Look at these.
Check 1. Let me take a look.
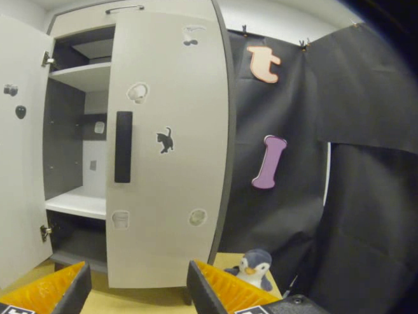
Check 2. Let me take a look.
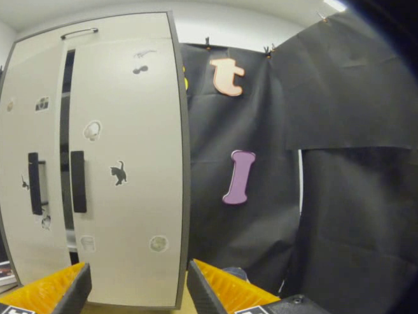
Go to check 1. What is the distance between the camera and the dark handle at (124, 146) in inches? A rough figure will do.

15

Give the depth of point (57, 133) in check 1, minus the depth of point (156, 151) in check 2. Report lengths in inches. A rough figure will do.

4

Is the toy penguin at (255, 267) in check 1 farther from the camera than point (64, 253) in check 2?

Yes

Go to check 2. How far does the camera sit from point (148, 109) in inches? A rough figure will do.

16

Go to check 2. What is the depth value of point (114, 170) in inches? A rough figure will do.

15

